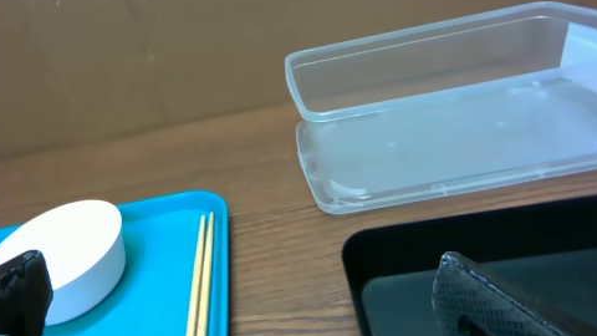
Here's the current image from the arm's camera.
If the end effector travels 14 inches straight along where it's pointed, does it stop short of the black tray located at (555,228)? no
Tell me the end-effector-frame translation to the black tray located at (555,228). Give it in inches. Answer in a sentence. In the end effector's own frame, reaching the black tray located at (555,228) takes a move of 9 inches to the right, 4 inches down and 6 inches forward.
